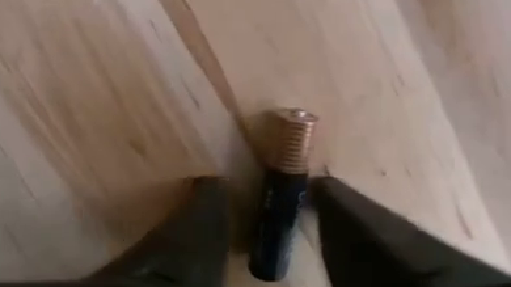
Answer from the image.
1. Please tell me the depth of the black-and-copper battery located at (286, 178) as seen from the camera. Give it in centimeters. Roughly is fine. Format: JSON
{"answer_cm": 10}
2. How long does the black-and-copper battery located at (286, 178) measure from end to end in centimeters? Roughly is fine. Format: JSON
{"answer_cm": 4}
